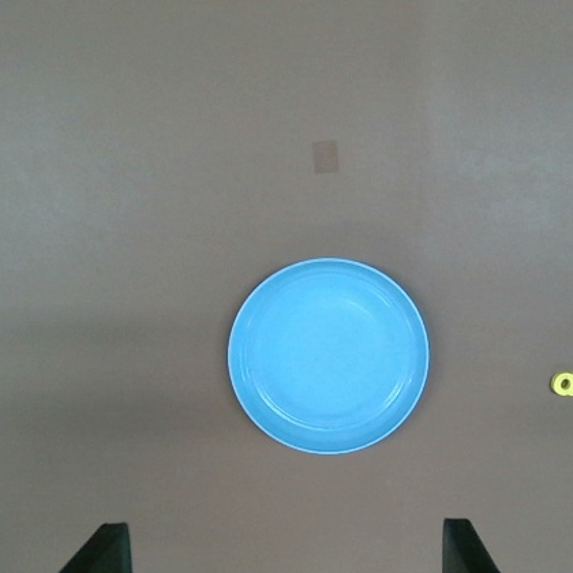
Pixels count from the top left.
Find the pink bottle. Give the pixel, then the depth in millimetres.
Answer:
I can't answer that: there isn't a pink bottle in the photo.
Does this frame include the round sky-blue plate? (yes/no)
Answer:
Yes
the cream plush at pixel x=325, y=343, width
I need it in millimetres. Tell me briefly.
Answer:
There isn't a cream plush in this view.
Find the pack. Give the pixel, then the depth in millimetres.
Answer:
I don't see any pack in this image.
